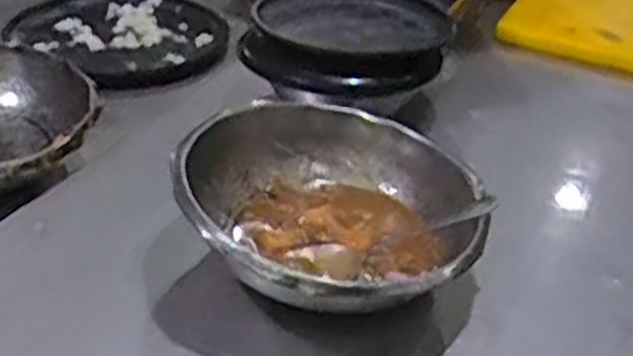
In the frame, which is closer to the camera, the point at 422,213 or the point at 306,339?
the point at 306,339

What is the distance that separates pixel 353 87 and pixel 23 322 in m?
0.520

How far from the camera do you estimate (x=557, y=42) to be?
1.571 metres

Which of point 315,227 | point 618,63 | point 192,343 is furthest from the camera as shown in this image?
point 618,63

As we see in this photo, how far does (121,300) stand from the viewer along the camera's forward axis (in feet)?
2.678

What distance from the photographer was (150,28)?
165.0cm

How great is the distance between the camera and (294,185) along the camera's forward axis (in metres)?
0.968

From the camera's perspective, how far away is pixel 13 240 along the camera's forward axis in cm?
87.3

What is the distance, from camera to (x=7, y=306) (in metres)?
0.792

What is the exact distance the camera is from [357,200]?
955 mm

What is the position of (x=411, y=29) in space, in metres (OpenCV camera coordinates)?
(0.118, -0.185, 1.115)

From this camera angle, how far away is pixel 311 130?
991 millimetres

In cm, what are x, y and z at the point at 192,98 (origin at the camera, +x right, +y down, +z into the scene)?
(-16.4, -10.5, 118.2)

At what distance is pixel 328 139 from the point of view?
98.5 centimetres

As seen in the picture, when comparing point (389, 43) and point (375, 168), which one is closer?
point (375, 168)

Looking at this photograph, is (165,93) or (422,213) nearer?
(422,213)

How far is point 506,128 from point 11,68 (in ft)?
2.203

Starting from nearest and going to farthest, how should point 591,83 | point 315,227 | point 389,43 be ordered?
point 315,227, point 389,43, point 591,83

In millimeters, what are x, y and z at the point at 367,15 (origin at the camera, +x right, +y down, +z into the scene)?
(70, -226, 1245)

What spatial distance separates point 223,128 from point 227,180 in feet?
0.184

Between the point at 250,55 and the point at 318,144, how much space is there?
236 mm

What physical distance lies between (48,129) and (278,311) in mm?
568

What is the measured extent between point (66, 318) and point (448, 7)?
0.866 metres
